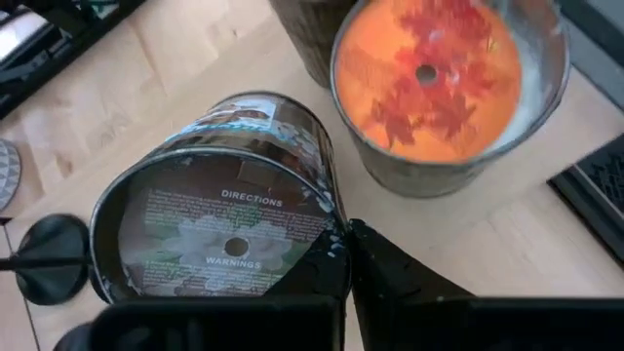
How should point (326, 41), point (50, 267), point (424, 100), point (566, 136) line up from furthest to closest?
point (50, 267) > point (566, 136) > point (326, 41) > point (424, 100)

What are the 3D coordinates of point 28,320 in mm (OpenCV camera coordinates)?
(-218, 109, 242)

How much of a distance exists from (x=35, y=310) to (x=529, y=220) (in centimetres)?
42.3

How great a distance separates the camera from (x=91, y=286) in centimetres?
23.3

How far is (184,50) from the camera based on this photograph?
0.434 m

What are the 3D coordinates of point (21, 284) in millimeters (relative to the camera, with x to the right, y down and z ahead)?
(-221, 80, 238)

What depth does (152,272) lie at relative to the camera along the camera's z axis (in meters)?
0.108

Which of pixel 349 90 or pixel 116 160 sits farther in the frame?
pixel 116 160

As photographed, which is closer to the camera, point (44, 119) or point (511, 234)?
point (511, 234)

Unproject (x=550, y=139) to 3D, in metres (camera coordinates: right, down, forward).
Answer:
(0.130, -0.021, 0.172)

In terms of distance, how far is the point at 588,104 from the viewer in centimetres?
17.0

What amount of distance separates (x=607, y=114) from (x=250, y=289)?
20.1cm

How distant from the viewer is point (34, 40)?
1.589ft

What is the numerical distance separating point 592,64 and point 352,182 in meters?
0.139

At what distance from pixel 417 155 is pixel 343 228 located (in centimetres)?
4.0

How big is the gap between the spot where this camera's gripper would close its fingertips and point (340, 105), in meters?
0.045

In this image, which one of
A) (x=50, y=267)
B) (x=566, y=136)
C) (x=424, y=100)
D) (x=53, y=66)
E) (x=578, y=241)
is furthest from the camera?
(x=53, y=66)

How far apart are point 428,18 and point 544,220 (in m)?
0.264

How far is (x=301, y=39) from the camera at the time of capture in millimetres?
154

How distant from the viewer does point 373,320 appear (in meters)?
0.072

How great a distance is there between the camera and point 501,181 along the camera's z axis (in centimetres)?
17.5

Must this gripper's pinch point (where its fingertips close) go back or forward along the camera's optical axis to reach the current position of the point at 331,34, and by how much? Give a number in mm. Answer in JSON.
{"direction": "forward", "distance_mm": 32}

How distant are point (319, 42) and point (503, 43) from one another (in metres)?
0.077

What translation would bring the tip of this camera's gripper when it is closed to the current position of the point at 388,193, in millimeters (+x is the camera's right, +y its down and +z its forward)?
(34, -9, 80)

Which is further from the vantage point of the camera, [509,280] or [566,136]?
[509,280]

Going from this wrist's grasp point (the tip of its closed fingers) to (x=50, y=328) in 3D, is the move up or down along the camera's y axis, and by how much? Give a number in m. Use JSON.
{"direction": "down", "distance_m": 0.094}

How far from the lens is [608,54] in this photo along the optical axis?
0.469 feet
